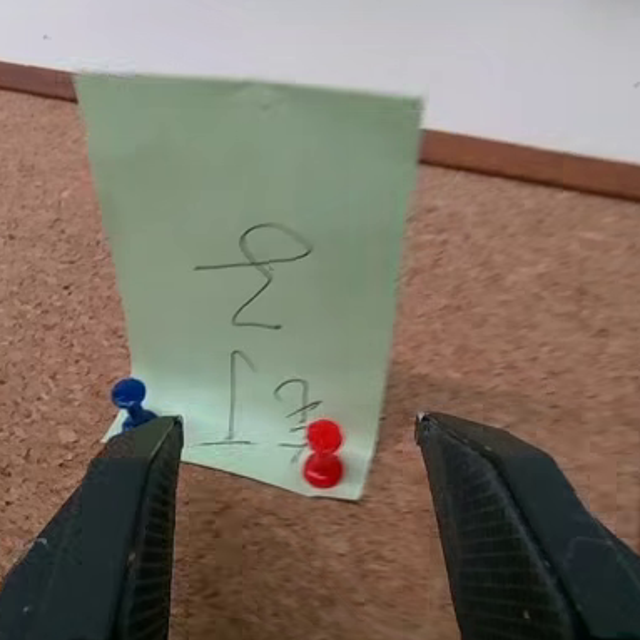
[request] To shift the view from the pale green note toward the blue pushpin located at (x=129, y=393), should the camera pan right or left?
[reply] Left
[request] If the blue pushpin located at (x=129, y=393) were pushed straight away from the red pushpin located at (x=321, y=470), which way would it move from the camera's view, left or right?
[reply] Left
